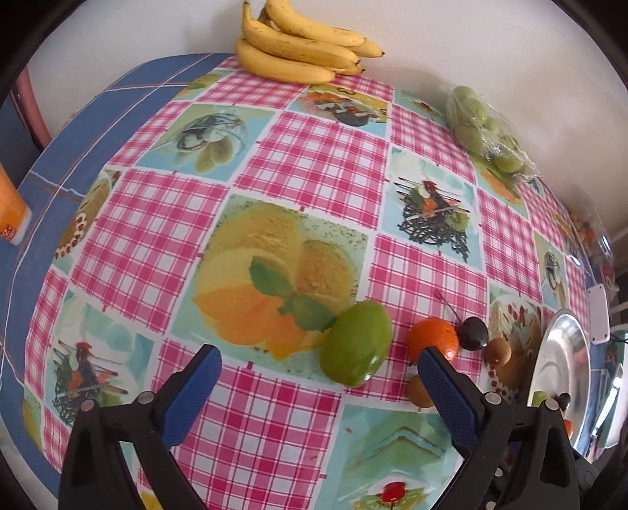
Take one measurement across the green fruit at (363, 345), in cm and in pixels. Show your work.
True size ≈ 3.6 cm
Endpoints: (331, 326), (385, 359)
Size in the image = √((385 - 331)² + (359 - 326)²) = 63 px
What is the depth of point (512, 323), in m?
0.185
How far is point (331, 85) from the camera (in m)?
0.268
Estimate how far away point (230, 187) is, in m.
0.178
